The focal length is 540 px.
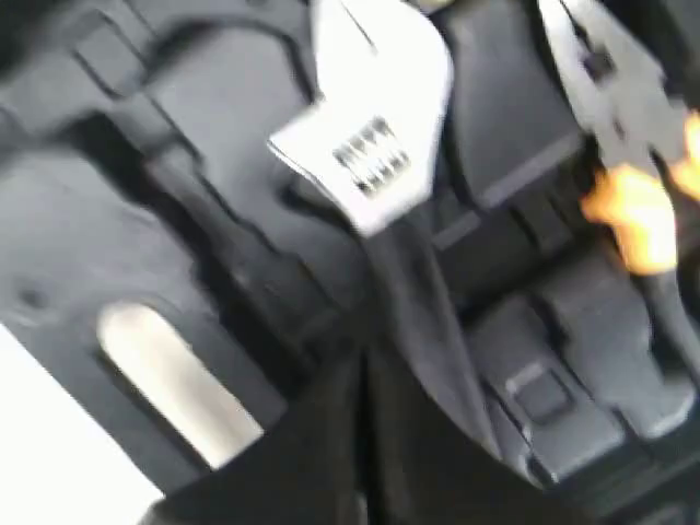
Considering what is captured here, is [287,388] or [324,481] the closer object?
[324,481]

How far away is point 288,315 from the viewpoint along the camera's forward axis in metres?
0.170

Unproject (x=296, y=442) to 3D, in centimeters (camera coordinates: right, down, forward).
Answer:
(-0.7, 2.7, 7.3)

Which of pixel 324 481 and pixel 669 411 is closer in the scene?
pixel 324 481

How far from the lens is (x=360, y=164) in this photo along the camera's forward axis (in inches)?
5.56

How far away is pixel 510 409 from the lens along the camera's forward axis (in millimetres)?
166

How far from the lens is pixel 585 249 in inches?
6.37

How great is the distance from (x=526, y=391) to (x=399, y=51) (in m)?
0.106

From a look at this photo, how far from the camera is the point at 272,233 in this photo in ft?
0.501

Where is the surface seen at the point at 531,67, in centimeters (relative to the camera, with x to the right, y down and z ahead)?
(4.6, -4.4, 13.8)

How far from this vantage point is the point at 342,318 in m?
0.169

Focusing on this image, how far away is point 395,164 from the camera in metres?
0.142

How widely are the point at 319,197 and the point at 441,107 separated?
0.042 metres

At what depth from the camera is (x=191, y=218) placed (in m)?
0.161

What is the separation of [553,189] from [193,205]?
4.28 inches

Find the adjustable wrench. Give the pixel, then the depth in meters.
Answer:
(372, 137), 0.140 meters

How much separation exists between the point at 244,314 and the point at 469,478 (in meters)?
0.109
